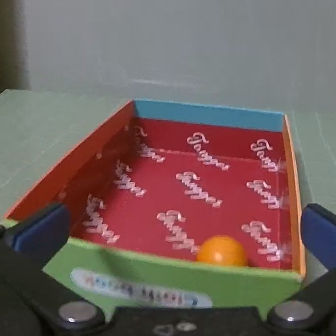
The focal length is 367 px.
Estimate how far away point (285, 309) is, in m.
0.060
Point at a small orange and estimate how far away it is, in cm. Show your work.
Position in the image: (221, 251)
Edges: (198, 249), (245, 251)
Apparent size = sqrt((245 - 198)**2 + (251 - 249)**2) = 47 px
True size ~ 2.9 cm
Distance = focal length * true size / apparent size = 367 * 2.9 / 47 = 22.6 cm
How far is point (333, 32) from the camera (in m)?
0.546
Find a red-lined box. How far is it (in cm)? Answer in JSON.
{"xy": [146, 278], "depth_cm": 16.9}
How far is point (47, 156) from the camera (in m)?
0.387
